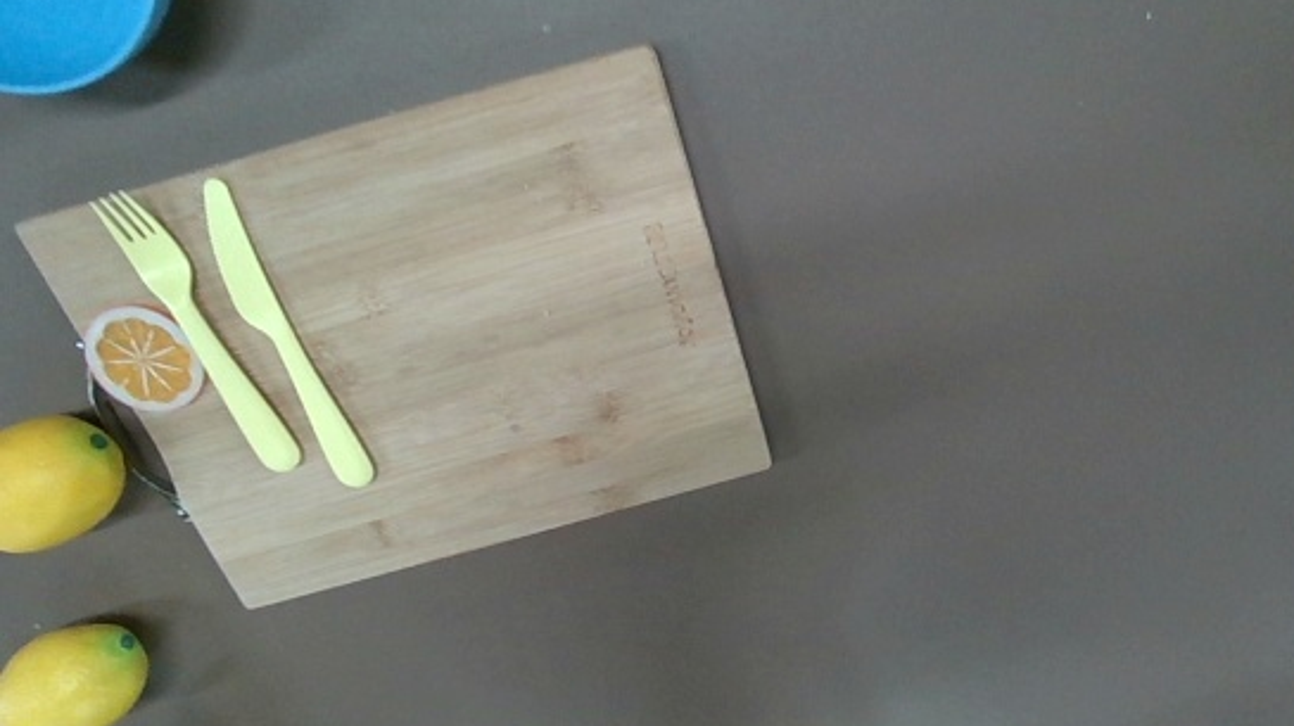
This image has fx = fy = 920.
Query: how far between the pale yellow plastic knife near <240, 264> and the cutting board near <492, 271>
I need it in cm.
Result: About 12.5 cm.
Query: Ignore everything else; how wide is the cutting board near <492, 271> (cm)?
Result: About 28.5 cm.
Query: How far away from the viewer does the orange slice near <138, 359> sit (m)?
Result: About 0.478 m.
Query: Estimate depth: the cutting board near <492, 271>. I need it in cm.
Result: About 48.1 cm.
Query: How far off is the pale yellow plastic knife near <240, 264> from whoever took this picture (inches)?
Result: About 18.3 in.
